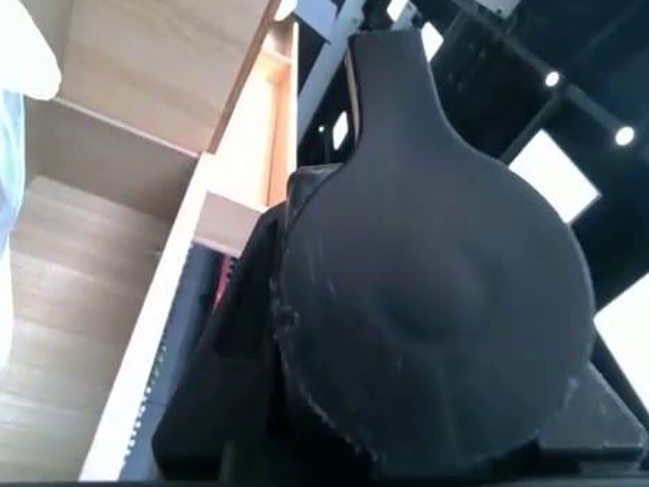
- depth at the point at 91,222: 713mm
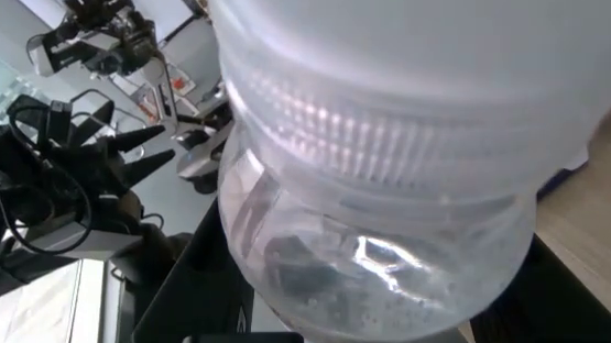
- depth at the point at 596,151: 399mm
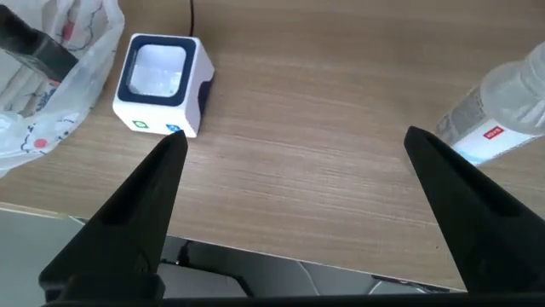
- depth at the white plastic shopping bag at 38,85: 412mm
